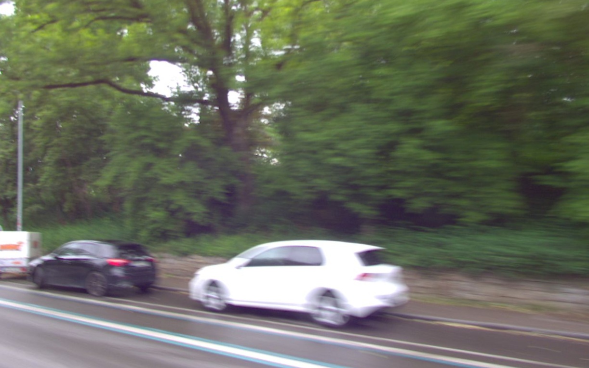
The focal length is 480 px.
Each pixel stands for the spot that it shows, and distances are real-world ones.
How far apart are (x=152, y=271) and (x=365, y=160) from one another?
6088 mm

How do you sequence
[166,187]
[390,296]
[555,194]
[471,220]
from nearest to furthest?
[390,296], [471,220], [555,194], [166,187]

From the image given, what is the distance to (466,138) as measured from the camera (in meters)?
12.1

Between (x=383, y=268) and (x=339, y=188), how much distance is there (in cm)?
423

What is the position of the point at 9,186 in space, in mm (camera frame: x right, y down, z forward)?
(-15164, 48, 23820)

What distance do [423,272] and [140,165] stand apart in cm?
953

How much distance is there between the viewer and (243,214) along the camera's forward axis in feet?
57.8

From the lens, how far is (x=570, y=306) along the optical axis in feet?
32.5

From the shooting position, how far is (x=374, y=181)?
12144 millimetres

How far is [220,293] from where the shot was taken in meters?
9.53

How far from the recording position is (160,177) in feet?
52.1

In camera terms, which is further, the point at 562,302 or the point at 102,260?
the point at 102,260

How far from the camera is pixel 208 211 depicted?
17586 millimetres

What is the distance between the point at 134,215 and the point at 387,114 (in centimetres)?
1064

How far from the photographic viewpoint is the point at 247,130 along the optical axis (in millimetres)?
19433

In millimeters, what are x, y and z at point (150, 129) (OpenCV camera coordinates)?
(-5032, -1864, 16362)

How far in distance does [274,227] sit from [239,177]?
2.25m

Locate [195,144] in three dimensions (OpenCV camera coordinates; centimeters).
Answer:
(-354, -137, 1700)

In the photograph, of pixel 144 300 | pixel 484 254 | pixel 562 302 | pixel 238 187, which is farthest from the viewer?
pixel 238 187

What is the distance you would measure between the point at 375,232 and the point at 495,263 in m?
2.94

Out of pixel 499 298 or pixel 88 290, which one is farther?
pixel 88 290

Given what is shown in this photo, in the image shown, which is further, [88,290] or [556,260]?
[88,290]

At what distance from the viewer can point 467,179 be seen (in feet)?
39.7
